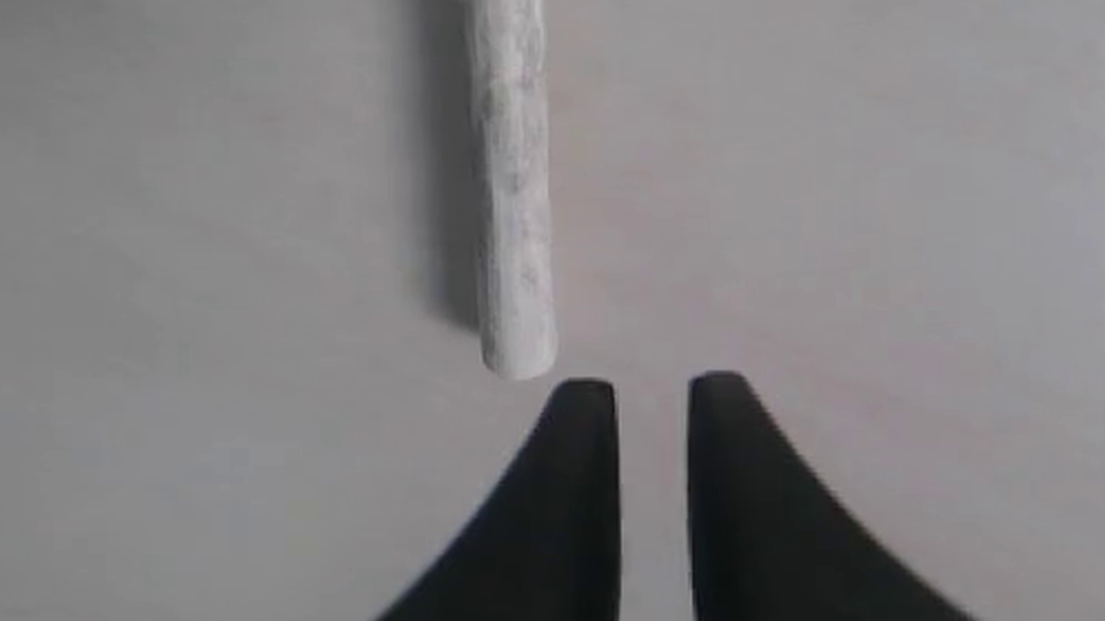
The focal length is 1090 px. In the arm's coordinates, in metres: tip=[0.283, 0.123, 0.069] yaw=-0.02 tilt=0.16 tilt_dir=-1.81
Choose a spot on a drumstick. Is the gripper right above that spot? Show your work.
Drumstick: pixel (509, 23)
Going straight down, the gripper lands at: (656, 126)
Gap right in the image: about -0.023 m
Gap up in the image: about 0.021 m
Image right, in the arm's axes = (cos(yaw), sin(yaw)) = (cos(-0.02), sin(-0.02)) = (1.000, -0.020)
Image up, in the arm's axes = (-sin(yaw), cos(yaw)) = (0.020, 1.000)
Move = gap right * image right + gap up * image up = -0.023 * (1.000, -0.020) + 0.021 * (0.020, 1.000) = (-0.023, 0.021) m
Target = tip + move = (0.283, 0.123) + (-0.023, 0.021) = (0.260, 0.144) m
Distance to move = sqrt((-0.023)^2 + 0.021^2) = 0.031 m
Lined up (within 0.02 m)? 0.031 >= 0.02, so no
